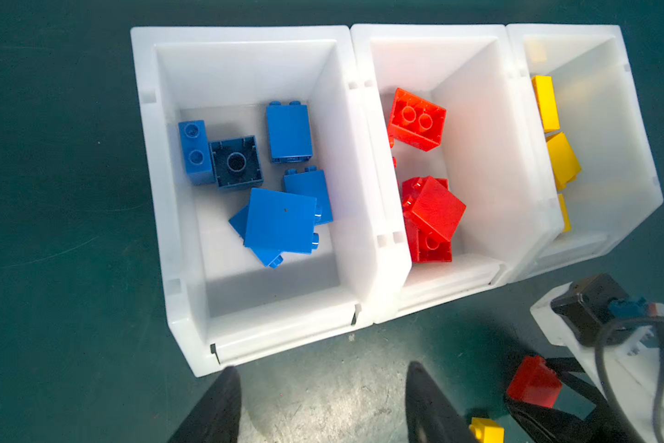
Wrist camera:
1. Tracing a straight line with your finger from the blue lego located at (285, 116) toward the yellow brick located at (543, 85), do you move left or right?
right
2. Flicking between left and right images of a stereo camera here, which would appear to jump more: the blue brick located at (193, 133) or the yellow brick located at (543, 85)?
the blue brick
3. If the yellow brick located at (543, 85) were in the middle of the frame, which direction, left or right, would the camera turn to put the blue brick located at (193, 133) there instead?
left
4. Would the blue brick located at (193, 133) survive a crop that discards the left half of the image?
no
